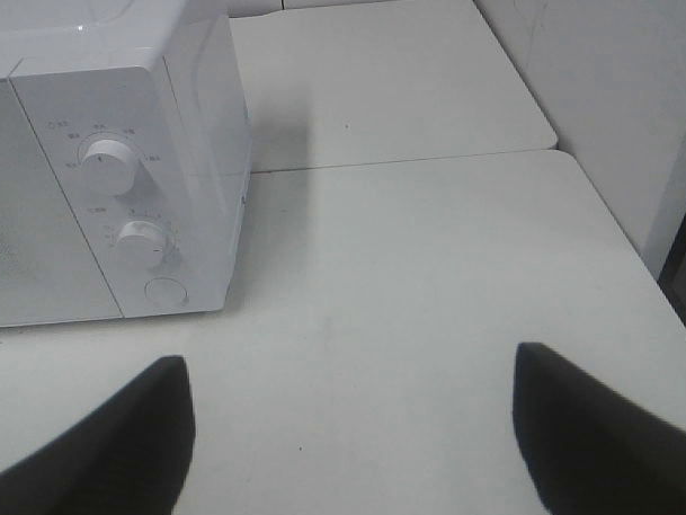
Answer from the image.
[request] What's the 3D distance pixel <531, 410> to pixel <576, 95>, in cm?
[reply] 62.7 cm
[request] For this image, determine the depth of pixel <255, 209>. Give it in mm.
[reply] 626 mm
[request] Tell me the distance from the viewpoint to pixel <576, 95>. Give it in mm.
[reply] 653 mm
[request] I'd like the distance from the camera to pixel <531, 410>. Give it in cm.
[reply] 11.3 cm
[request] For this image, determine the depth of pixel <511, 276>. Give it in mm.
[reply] 547 mm
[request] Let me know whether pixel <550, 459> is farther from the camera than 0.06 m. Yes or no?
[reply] yes
